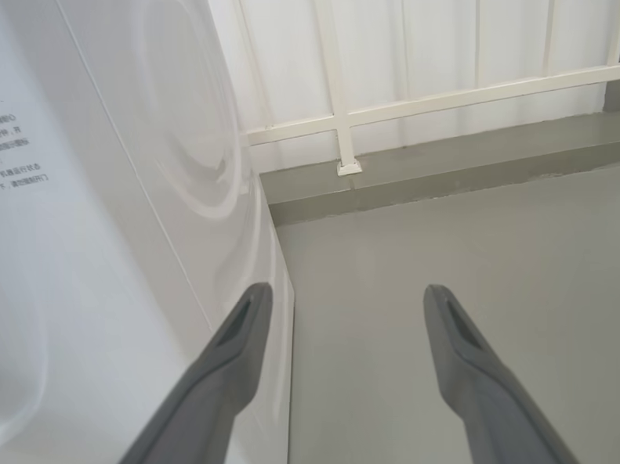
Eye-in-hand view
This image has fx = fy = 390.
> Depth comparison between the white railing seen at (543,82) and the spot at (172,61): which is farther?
the white railing seen at (543,82)
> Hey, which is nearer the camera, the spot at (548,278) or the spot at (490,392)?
the spot at (490,392)
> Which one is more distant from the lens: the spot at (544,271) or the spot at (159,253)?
the spot at (544,271)
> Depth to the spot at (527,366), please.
57.1 cm
